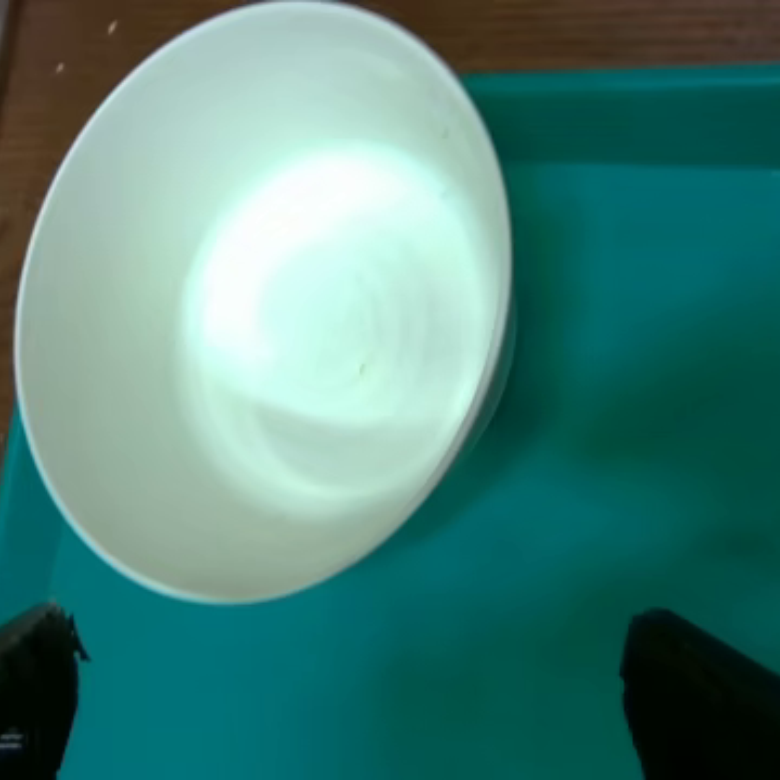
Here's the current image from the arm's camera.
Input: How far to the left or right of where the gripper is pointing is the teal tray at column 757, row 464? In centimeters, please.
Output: right by 8
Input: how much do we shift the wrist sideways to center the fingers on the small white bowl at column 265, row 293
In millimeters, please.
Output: left by 22
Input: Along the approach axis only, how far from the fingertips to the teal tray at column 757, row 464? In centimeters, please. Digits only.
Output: 5
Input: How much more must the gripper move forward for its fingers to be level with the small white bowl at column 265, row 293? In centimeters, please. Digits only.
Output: 10
